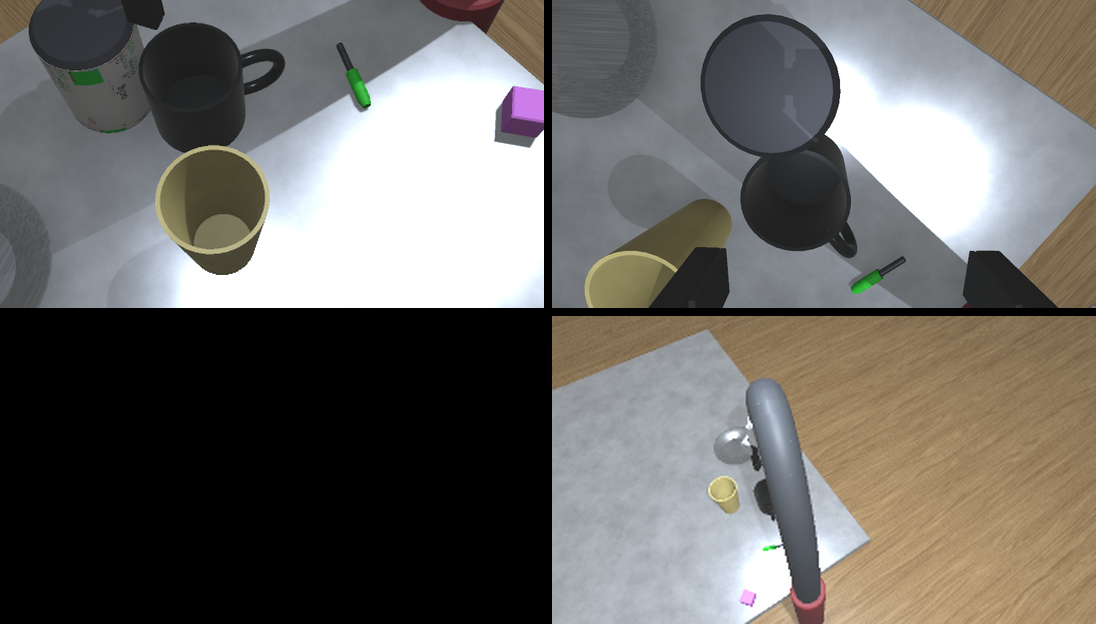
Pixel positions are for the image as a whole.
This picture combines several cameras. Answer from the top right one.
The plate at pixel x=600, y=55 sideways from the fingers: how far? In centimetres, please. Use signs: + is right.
-20.1

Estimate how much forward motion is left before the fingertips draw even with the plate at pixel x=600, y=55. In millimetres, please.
162

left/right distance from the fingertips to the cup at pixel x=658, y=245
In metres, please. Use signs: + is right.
-0.119

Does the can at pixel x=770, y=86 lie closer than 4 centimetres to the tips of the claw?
no

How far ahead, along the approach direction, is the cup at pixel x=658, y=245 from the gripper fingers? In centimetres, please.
7.1

